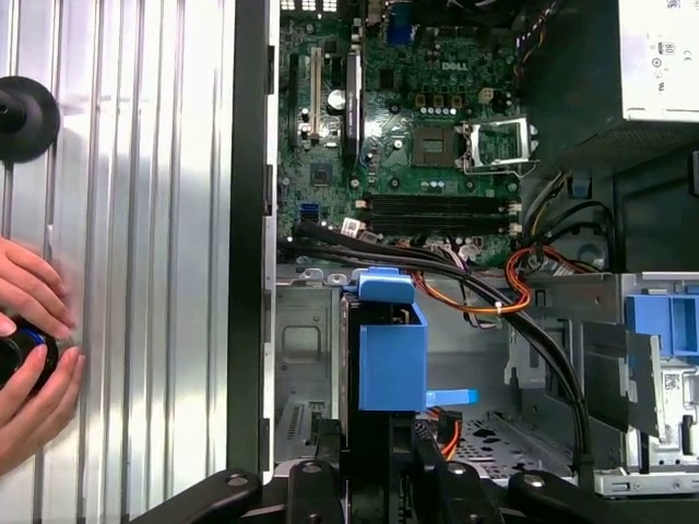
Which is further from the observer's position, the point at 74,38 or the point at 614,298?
the point at 74,38

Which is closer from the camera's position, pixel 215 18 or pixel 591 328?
pixel 591 328

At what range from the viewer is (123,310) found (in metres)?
0.418

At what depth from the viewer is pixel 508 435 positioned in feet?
1.224

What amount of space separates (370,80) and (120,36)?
257 mm

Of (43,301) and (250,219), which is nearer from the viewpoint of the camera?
(250,219)

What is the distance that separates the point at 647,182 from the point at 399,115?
0.242 metres

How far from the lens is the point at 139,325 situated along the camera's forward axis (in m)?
0.418

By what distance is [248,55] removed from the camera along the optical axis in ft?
0.854

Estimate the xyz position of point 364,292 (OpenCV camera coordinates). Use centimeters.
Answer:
(0.4, 0.7, 12.4)

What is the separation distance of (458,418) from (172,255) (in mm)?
305

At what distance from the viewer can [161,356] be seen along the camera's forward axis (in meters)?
0.418

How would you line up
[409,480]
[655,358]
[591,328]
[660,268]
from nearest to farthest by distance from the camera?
[409,480] < [655,358] < [591,328] < [660,268]

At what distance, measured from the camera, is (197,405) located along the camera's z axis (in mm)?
418

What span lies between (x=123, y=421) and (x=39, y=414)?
7.1cm

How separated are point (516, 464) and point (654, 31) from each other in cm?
32.1

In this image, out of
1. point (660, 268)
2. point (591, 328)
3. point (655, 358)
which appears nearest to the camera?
point (655, 358)

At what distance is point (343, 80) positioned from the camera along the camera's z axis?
419 millimetres

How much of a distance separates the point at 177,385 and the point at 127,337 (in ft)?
0.222

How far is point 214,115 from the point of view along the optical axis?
433 millimetres

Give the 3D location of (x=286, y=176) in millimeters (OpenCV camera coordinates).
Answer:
(-61, -87, 414)

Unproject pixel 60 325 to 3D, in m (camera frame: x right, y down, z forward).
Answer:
(-0.269, 0.055, 0.397)

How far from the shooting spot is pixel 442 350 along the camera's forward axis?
0.434 metres
